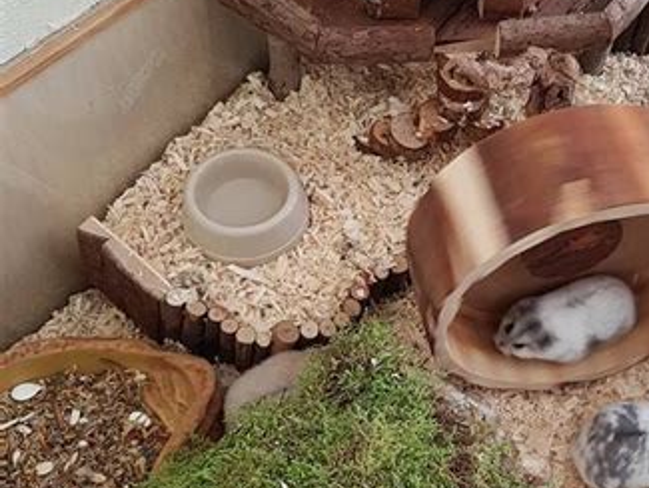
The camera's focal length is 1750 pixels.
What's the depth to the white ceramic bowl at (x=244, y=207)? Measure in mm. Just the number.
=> 1179
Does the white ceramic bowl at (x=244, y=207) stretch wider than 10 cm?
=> No.
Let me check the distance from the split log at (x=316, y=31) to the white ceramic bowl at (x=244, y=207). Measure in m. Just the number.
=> 0.129
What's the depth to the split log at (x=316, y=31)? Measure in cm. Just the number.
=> 114.3
